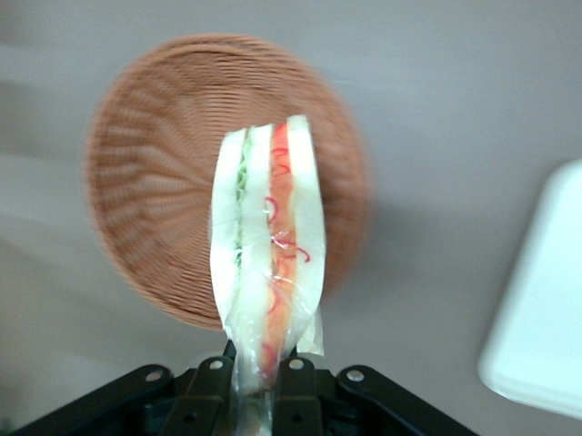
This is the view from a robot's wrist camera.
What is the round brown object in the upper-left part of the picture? It is a woven basket.
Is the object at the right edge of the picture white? Yes, it is white.
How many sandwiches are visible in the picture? One sandwich.
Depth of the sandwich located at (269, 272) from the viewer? About 14.3cm.
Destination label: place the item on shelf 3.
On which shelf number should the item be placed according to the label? The item should be placed on shelf 3.
